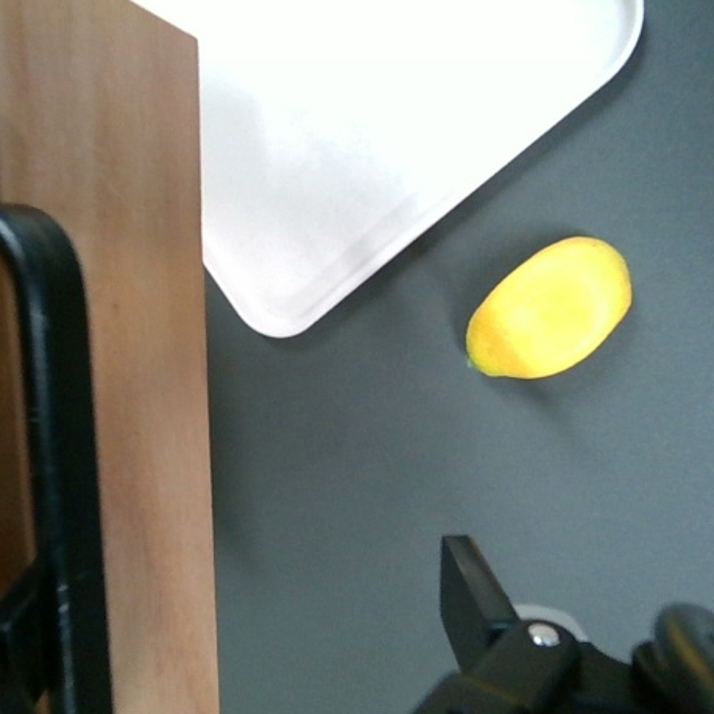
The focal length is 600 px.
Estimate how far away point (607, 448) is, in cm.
31.6
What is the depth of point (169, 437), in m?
0.194
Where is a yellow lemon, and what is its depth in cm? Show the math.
Pixel: (557, 307)
Endpoints: (488, 375), (614, 249)
Apparent span = √((614 - 488)² + (375 - 249)²) = 178 px
Actual span ≈ 8.2 cm
Distance from the camera = focal length × actual span / apparent span = 600 × 8.2 / 178 = 27.6 cm
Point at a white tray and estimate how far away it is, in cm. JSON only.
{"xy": [370, 91], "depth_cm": 33.7}
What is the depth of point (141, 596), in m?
0.180
